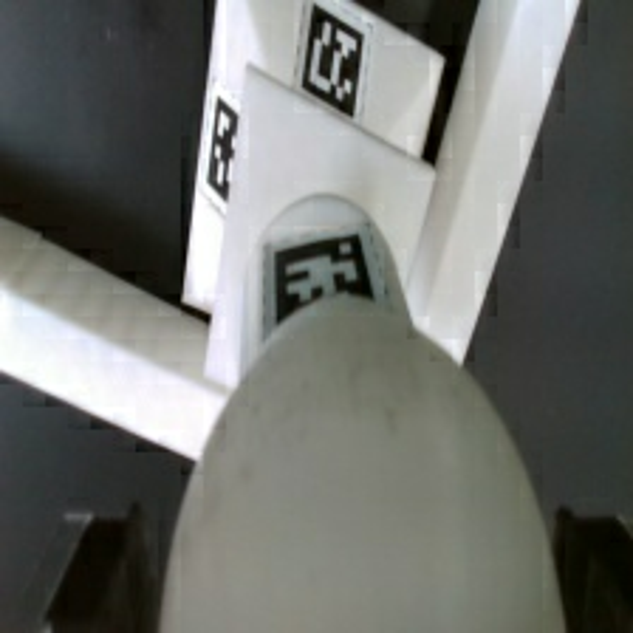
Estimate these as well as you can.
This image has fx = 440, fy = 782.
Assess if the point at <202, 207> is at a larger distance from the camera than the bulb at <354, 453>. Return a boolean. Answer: true
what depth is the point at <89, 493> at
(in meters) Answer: 0.216 meters
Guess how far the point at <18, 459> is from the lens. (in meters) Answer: 0.208 meters
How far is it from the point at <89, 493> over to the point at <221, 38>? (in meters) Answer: 0.140 meters
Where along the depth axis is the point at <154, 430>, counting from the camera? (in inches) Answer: 6.9 inches
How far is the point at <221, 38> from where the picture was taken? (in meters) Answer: 0.163 meters
